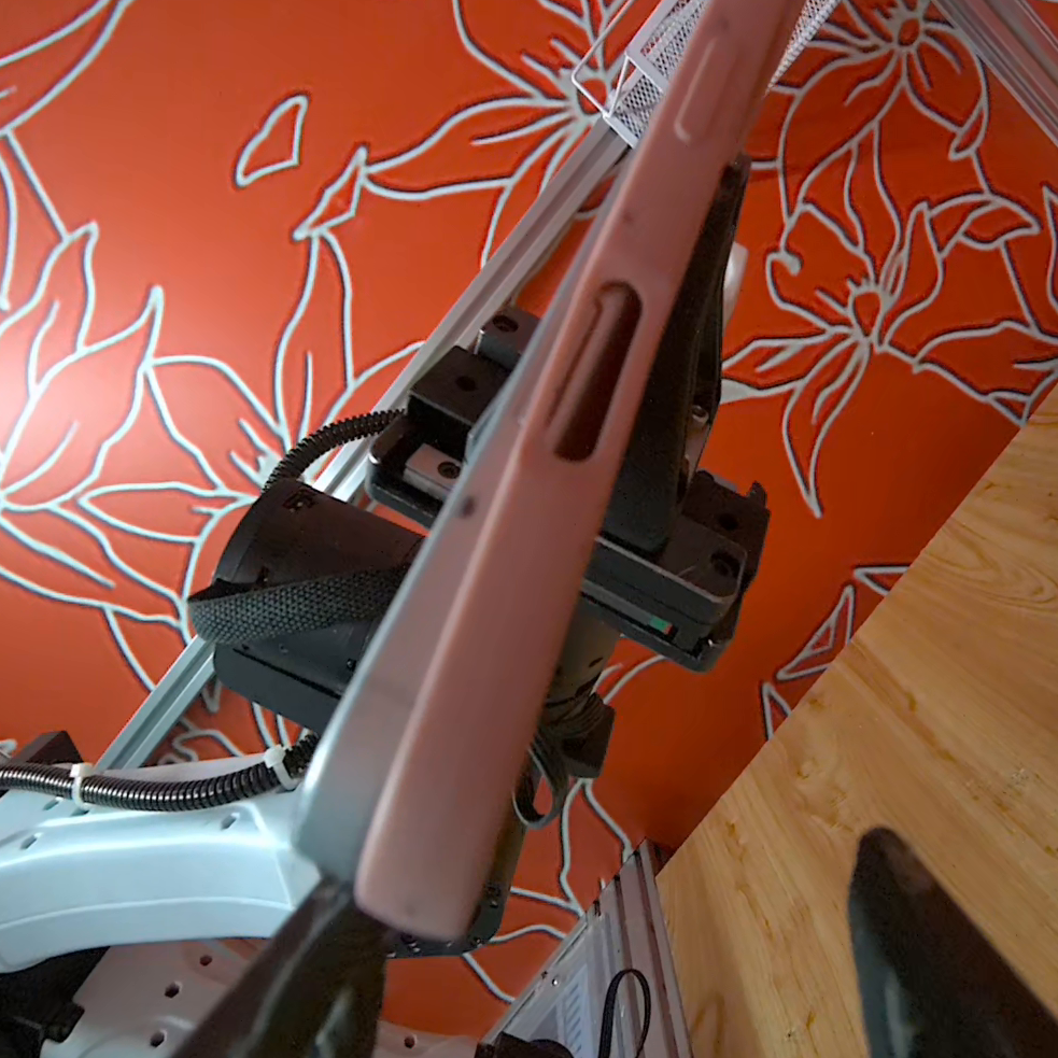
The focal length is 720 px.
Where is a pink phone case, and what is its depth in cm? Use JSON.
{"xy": [494, 579], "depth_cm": 6.7}
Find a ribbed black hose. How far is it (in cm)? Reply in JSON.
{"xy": [107, 790], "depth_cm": 28.9}
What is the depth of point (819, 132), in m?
0.64
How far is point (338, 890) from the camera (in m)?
0.08
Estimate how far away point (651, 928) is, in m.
0.60
